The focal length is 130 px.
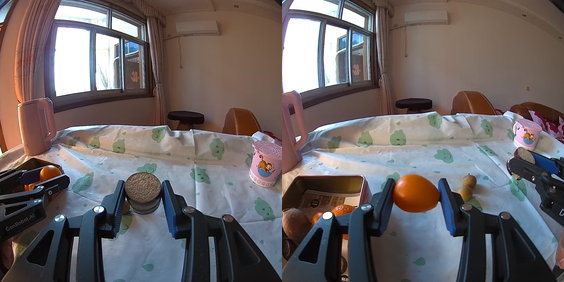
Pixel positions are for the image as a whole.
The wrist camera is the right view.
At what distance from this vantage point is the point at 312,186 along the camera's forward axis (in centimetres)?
16.7

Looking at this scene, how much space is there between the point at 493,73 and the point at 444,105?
118.3 cm

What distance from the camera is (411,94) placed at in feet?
7.928

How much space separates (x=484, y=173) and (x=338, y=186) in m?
0.277

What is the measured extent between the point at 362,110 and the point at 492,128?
5.828 feet

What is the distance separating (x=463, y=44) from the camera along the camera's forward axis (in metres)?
1.870

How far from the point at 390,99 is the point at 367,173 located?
86.76 inches

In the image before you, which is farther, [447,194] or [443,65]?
[443,65]

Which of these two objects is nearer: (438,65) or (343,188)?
(343,188)

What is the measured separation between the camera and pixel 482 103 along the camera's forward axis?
125.1cm

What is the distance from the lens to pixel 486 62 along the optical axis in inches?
76.23

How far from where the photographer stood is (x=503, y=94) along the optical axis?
6.956 feet

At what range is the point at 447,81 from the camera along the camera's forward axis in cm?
223.0

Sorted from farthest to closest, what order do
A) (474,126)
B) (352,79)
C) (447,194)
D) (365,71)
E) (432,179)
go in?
1. (365,71)
2. (352,79)
3. (474,126)
4. (432,179)
5. (447,194)

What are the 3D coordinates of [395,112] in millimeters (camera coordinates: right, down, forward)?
(-517, -546, 2429)

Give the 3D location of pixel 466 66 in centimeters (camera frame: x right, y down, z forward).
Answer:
(80.1, -135.2, 204.5)

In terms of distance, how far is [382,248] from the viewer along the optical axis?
0.116m

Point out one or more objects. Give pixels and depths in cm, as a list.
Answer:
- desk (420, 151): 32.5 cm
- orange fruit (416, 193): 9.6 cm
